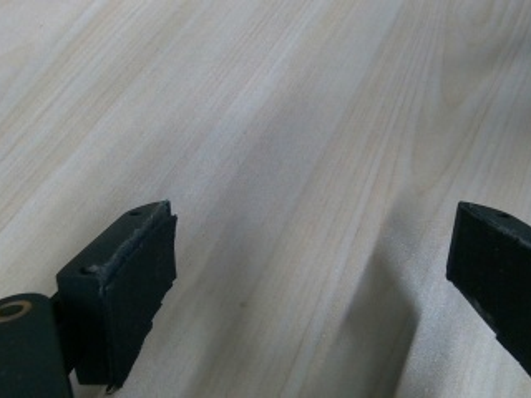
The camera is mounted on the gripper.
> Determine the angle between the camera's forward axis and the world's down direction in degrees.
23°
